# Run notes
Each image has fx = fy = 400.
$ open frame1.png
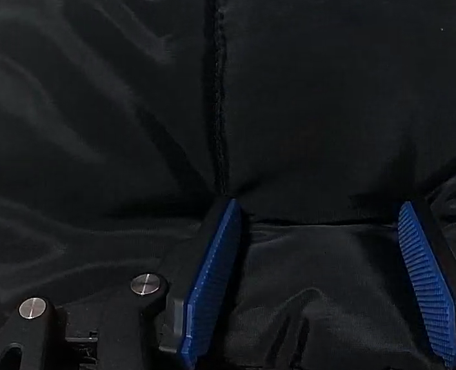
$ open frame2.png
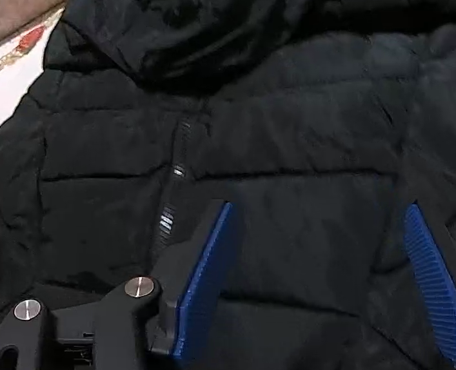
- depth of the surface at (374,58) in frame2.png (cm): 25.5
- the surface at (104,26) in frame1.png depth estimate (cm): 11.3
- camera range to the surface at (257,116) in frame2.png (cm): 26.6
